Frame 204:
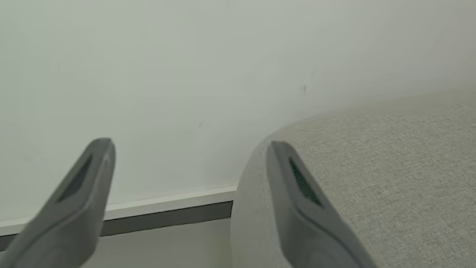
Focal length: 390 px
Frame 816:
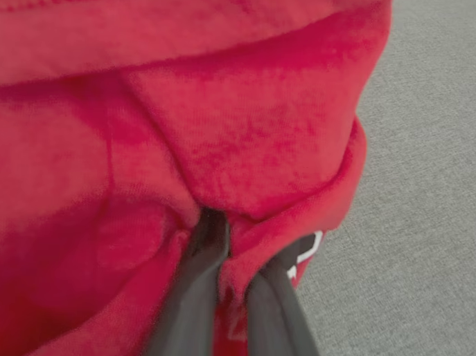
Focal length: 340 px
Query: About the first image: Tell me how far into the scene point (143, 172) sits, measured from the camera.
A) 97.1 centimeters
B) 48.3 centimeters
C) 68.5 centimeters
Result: C
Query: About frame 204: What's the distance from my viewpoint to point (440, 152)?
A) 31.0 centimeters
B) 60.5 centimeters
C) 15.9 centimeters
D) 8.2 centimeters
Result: A
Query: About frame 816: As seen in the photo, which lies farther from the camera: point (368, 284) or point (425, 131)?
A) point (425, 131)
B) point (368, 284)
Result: A
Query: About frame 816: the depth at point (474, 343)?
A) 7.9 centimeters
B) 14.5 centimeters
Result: B
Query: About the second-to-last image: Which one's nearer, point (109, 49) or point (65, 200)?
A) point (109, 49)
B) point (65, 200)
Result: B
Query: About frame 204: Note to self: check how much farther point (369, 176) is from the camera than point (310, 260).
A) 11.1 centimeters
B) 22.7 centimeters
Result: B
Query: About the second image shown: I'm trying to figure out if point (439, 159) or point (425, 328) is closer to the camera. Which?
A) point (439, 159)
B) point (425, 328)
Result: B
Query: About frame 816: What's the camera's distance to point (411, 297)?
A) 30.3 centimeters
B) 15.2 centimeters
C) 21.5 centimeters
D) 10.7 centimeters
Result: B
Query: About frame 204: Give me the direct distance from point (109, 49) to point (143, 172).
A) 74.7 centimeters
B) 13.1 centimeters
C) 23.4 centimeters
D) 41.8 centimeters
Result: C
